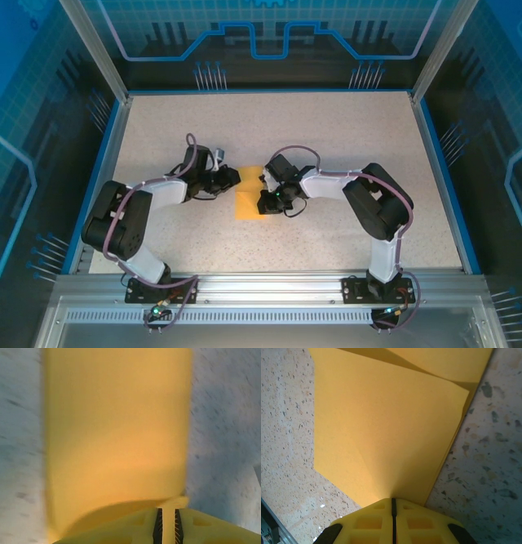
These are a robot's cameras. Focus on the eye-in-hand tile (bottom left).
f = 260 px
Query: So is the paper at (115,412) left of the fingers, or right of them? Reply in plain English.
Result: The paper at (115,412) is positioned to the gripper's left.
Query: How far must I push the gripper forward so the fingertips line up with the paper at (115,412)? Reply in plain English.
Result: Looking down the gripper's axis, the fingertips are behind the paper at (115,412) by 5.5 cm.
